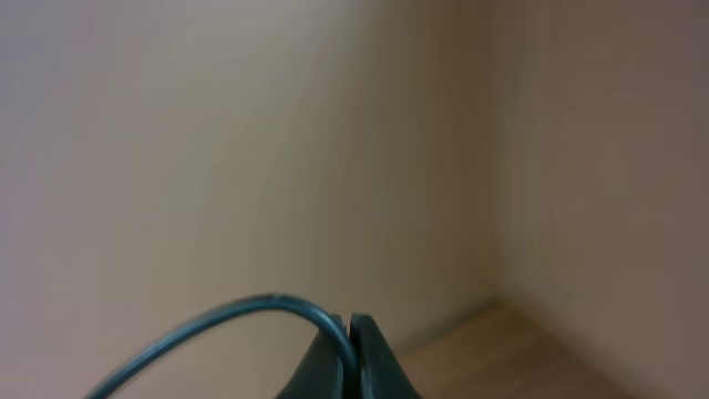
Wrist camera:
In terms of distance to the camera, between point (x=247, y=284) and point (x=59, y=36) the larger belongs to point (x=247, y=284).
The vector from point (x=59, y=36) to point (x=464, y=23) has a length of 39.9 centimeters.
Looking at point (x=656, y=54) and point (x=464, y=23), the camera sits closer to point (x=656, y=54).
